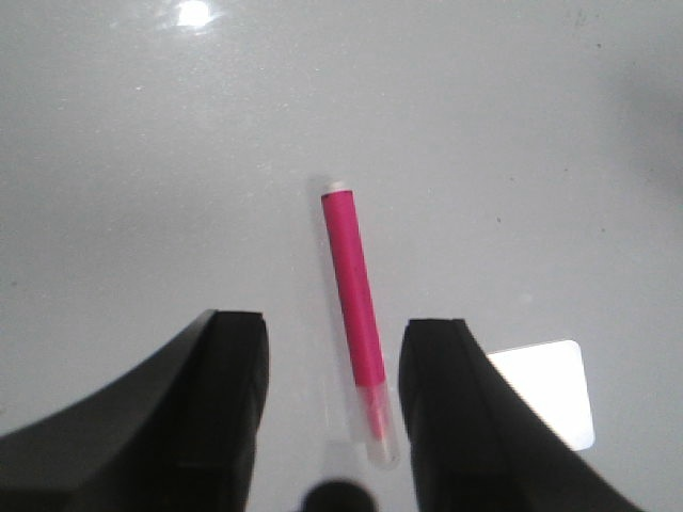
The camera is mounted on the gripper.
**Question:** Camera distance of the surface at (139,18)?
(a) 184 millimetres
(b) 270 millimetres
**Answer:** (b)

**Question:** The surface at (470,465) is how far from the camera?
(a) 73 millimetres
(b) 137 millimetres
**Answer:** (a)

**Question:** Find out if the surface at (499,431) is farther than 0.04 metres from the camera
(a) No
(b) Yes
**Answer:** (b)

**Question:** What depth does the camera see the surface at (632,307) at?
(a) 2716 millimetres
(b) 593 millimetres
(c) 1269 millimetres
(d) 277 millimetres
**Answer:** (d)

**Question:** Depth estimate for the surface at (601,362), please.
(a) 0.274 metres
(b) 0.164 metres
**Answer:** (a)

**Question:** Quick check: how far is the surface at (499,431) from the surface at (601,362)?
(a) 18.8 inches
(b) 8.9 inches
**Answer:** (b)

